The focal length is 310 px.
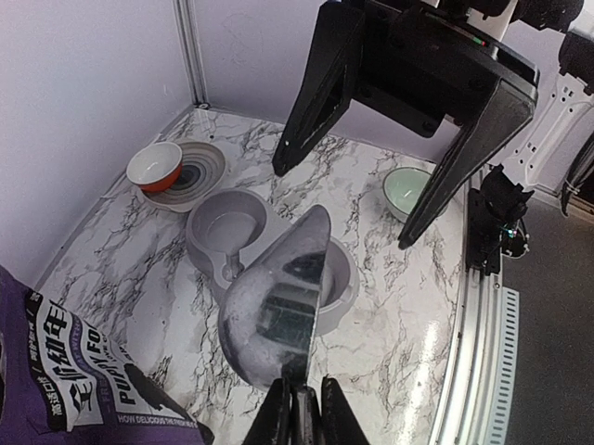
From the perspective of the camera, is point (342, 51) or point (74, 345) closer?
point (342, 51)

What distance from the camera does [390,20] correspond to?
0.12 m

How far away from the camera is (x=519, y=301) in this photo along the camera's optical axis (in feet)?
1.49

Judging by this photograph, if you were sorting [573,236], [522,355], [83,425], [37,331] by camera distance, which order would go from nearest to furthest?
[83,425] → [37,331] → [522,355] → [573,236]

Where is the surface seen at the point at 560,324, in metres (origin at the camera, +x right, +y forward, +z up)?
(0.473, 0.423, -0.175)

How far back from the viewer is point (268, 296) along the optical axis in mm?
103

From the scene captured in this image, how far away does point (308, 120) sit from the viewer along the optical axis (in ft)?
0.39

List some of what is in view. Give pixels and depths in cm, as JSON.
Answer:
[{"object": "polished metal scoop", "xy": [278, 315], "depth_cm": 9.8}]

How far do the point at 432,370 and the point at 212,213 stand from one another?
43.4cm

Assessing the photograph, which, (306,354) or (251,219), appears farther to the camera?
(251,219)

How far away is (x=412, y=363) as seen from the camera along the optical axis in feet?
1.32

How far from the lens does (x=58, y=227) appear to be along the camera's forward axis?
0.51 meters

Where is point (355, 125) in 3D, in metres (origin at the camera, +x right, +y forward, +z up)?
(0.123, 0.694, 0.239)

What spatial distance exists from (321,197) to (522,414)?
1.703 feet

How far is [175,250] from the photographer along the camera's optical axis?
1.673 feet

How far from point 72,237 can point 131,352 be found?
294 mm

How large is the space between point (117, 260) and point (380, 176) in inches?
21.02

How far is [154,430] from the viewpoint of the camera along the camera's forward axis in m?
0.23
